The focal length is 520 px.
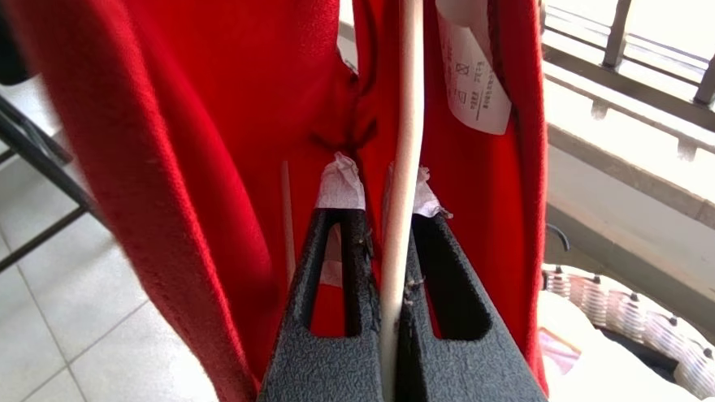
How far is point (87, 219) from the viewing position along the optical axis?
4.154ft

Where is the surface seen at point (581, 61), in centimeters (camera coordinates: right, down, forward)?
(33.0, -20.7, 79.6)

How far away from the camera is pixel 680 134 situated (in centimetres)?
74.5

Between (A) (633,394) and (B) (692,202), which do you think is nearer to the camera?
(A) (633,394)

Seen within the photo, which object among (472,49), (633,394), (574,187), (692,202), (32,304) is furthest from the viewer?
(32,304)

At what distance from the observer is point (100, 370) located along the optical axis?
3.331ft

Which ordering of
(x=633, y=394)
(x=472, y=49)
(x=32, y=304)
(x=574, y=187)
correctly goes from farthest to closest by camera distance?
(x=32, y=304) > (x=574, y=187) > (x=633, y=394) > (x=472, y=49)

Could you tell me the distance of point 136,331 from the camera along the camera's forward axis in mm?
1052

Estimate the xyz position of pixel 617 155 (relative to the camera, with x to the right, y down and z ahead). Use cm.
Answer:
(35.9, -6.3, 74.9)

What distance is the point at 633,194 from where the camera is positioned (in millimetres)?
777

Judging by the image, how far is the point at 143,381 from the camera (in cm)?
98.5

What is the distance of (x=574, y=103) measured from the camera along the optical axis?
818 mm

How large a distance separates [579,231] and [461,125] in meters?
0.89

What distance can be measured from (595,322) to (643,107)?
341mm

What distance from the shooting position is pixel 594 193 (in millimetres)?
844

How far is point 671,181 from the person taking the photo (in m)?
0.71

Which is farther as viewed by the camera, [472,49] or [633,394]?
[633,394]

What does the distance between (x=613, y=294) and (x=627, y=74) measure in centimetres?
35.0

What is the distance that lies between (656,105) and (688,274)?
0.863 feet

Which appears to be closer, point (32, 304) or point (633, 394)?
point (633, 394)

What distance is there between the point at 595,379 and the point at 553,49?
1.679 feet

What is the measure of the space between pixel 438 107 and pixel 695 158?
729 millimetres

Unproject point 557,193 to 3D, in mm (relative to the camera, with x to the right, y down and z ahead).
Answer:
(340, -13, 919)
